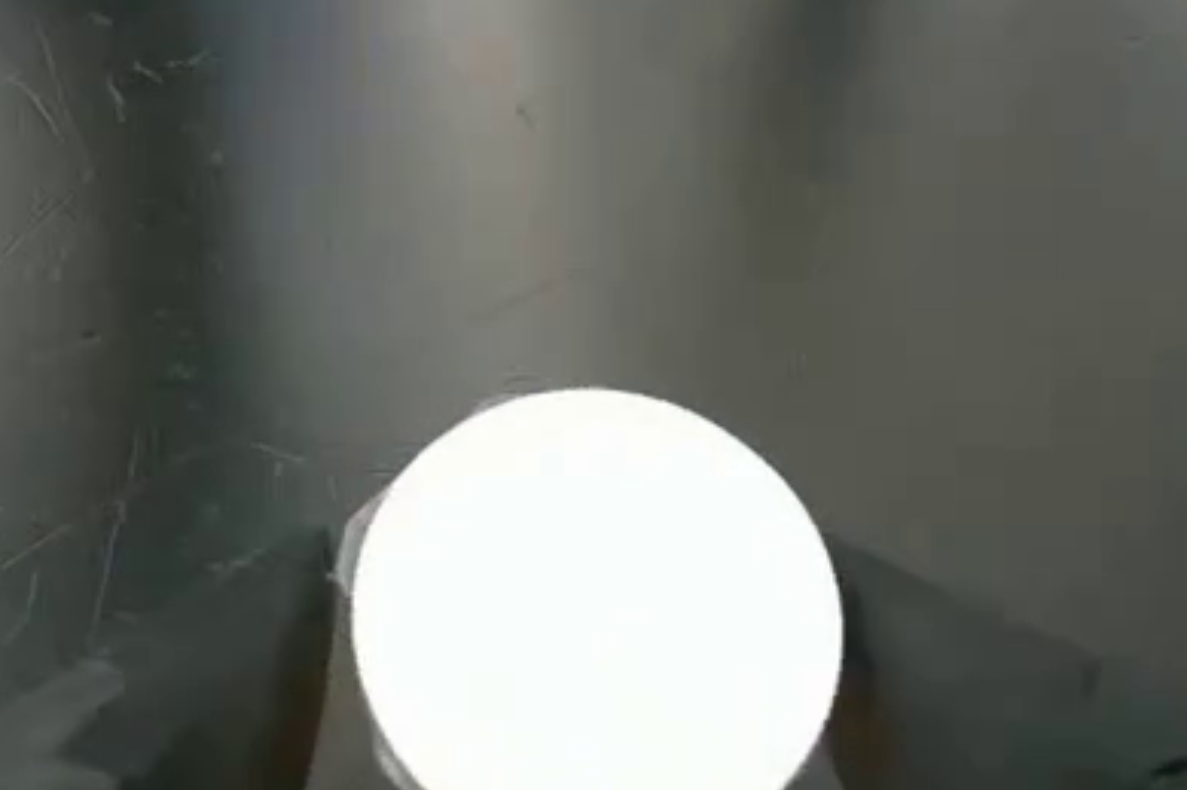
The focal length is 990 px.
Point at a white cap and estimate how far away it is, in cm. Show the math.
Pixel: (599, 593)
Endpoints: (388, 492), (797, 764)
Apparent size = sqrt((797 - 388)^2 + (764 - 492)^2) = 491 px
True size ≈ 4.3 cm
Depth = focal length * true size / apparent size = 990 * 4.3 / 491 = 8.7 cm
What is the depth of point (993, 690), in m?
0.070
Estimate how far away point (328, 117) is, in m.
0.211
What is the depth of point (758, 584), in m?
0.089
